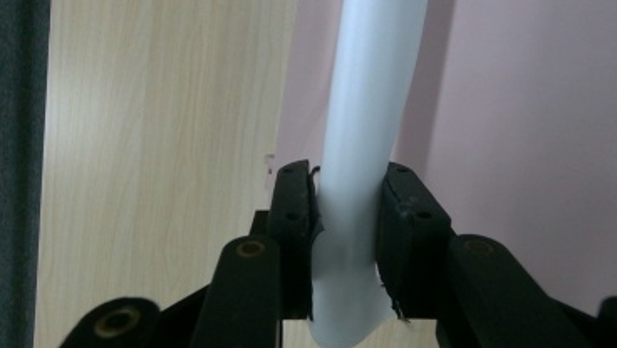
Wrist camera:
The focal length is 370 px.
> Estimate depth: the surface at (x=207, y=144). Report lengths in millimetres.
349mm.
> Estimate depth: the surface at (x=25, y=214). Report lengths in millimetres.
1225mm.
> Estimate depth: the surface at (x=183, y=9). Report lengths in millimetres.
341mm.
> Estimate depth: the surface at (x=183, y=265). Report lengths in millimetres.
369mm.
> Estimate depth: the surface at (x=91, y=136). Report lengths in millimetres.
379mm.
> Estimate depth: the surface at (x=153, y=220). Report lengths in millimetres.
371mm.
